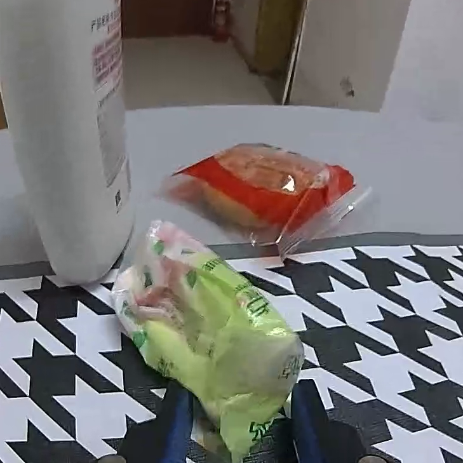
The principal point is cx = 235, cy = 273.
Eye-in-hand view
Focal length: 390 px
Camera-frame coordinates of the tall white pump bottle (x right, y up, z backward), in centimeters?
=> [-5.7, 5.4, -9.8]
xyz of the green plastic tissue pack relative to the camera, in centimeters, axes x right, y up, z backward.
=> [-1.2, -1.0, -11.5]
